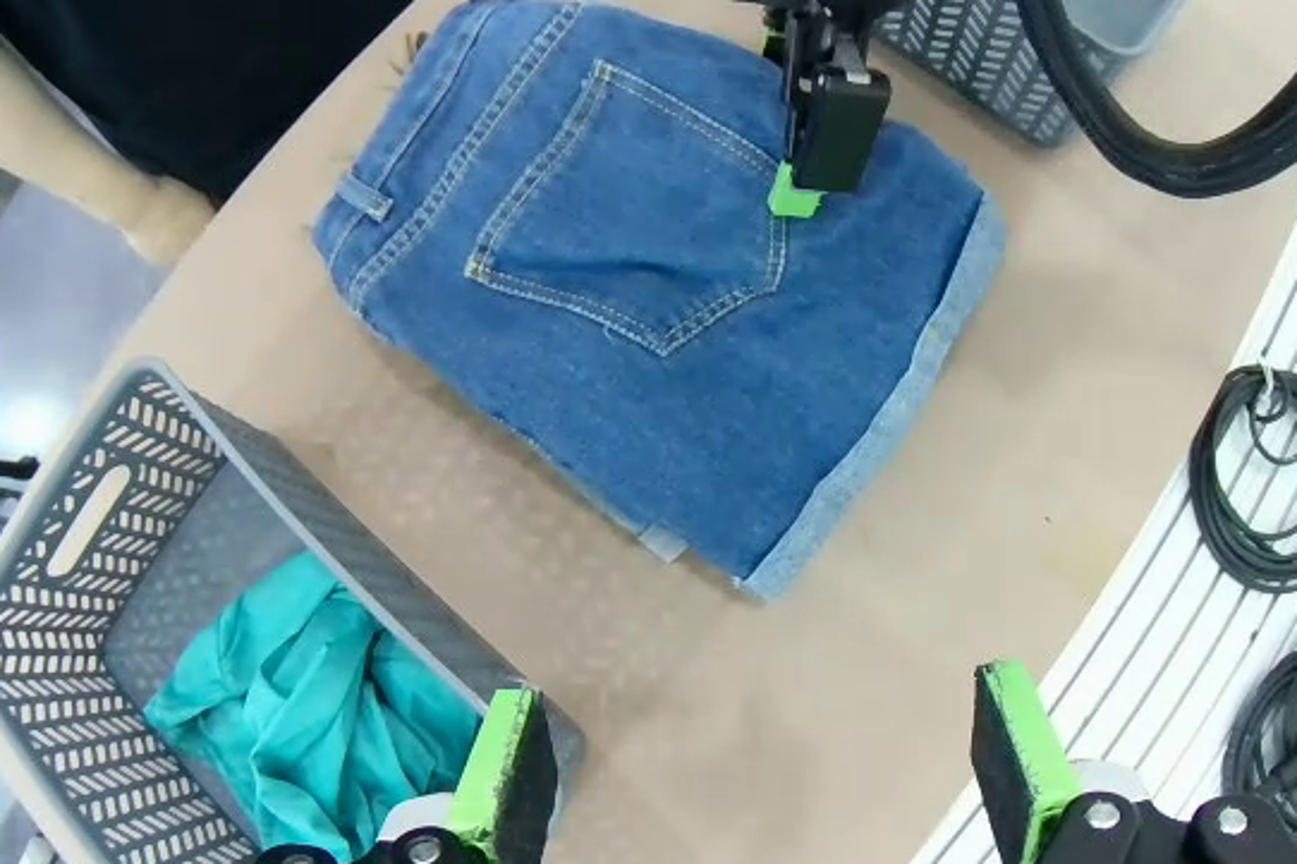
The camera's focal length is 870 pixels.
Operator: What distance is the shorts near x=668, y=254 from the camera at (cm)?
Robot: About 39.0 centimetres.
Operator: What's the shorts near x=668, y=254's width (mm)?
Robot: About 215 millimetres.
